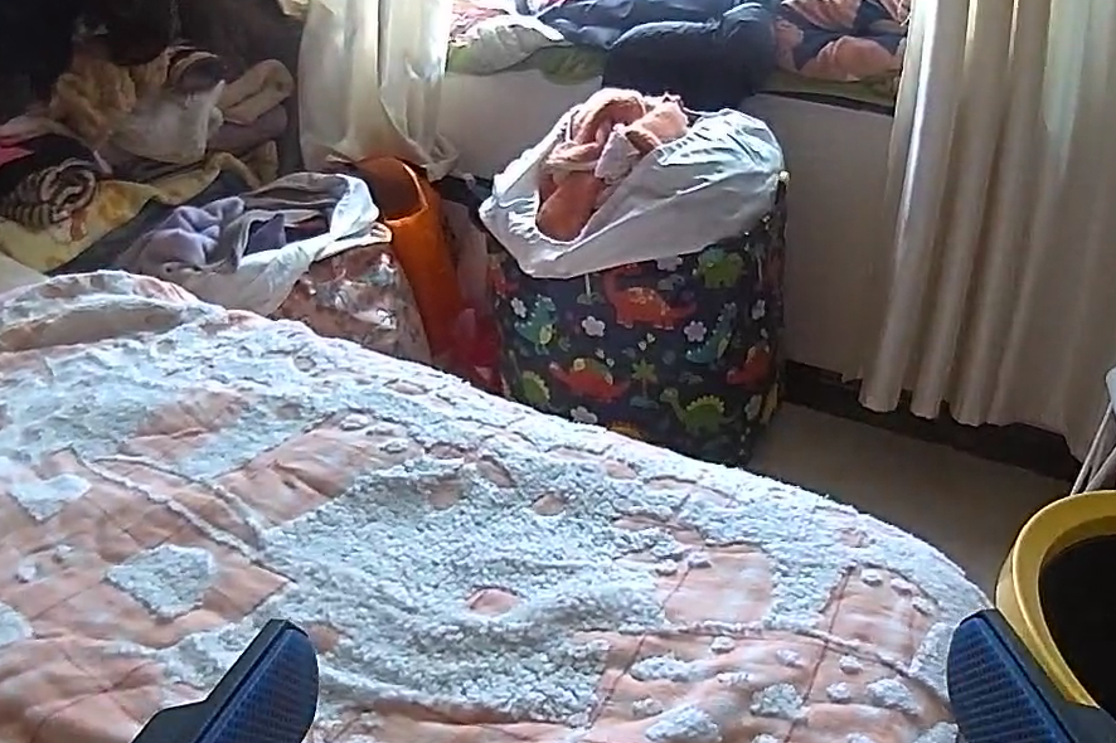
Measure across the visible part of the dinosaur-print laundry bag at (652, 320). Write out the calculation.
Real size ~ 50.7 cm
Edge pixels: (495, 320), (781, 320)
Size in pixels = 781 - 495 = 286 px
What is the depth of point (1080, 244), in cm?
120.0
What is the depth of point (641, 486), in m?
0.427
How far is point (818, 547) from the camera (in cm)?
38.8
